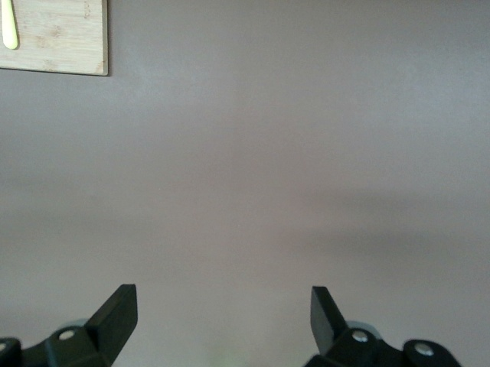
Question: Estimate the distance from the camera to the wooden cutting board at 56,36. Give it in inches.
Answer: 20.1 in.

